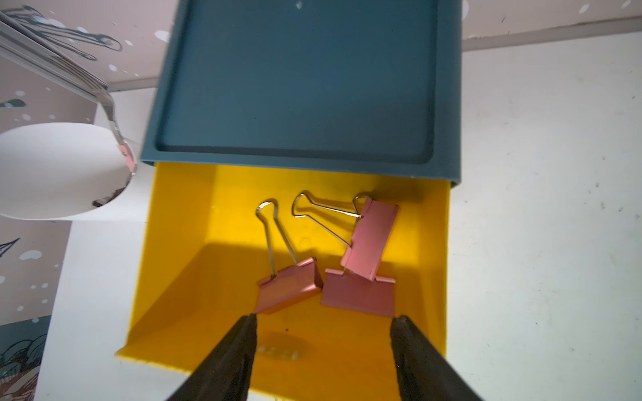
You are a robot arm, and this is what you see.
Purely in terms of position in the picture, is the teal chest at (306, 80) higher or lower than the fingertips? higher
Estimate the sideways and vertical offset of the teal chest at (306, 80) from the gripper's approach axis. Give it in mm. 11 millimeters to the left, then 87 millimeters up
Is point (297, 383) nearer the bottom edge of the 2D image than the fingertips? yes
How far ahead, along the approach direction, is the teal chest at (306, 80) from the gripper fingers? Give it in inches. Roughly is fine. approx. 3 inches
